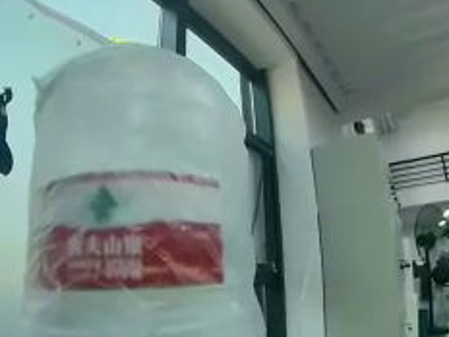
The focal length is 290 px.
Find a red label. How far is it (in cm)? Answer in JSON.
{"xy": [161, 252], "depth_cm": 24.0}
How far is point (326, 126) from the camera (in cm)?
236.8
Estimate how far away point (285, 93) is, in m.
2.017
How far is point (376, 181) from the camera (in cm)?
156.2
